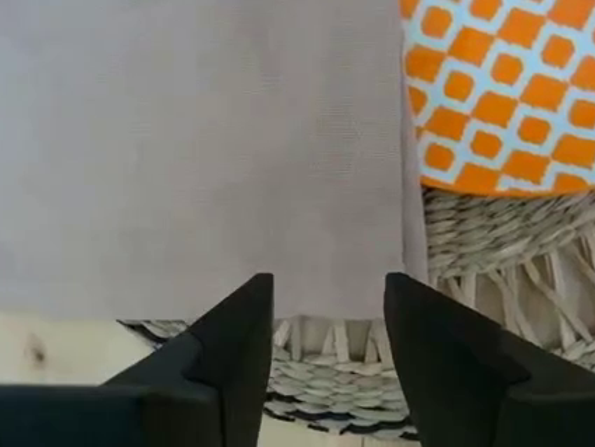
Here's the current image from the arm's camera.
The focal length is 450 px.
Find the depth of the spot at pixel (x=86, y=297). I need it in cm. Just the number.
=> 19
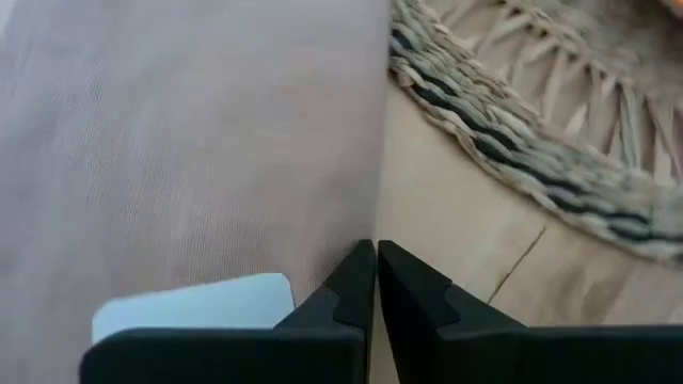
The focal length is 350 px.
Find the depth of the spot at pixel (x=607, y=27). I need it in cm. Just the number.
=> 14
